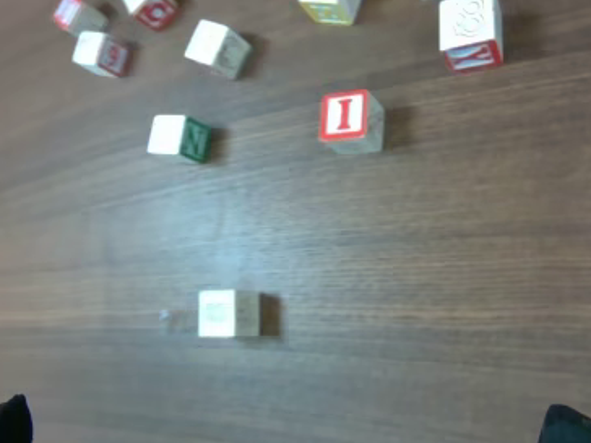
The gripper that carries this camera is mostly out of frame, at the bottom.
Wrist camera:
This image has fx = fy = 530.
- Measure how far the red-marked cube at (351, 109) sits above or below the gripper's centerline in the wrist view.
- up by 1.0 centimeters
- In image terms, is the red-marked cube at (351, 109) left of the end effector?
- no
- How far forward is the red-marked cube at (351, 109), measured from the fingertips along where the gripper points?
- around 24.7 centimeters
